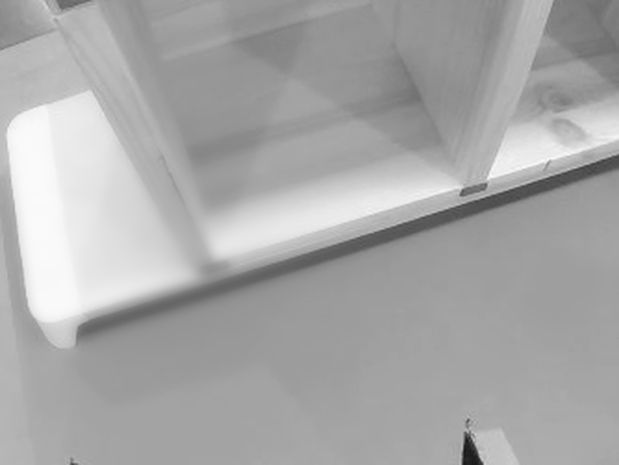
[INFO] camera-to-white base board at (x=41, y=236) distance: 0.480 metres
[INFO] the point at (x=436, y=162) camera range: 0.476 metres
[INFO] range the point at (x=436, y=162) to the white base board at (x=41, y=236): 0.298 metres
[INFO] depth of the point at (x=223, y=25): 0.506 metres
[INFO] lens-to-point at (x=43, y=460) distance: 0.465 metres
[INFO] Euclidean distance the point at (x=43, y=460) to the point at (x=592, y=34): 0.562 metres
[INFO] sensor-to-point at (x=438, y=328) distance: 0.496 metres
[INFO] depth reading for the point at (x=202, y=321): 0.504 metres
